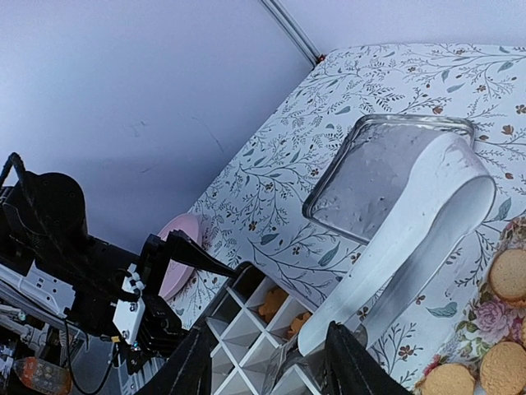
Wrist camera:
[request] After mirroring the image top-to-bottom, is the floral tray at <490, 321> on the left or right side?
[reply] right
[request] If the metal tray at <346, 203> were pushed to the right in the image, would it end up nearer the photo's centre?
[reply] no
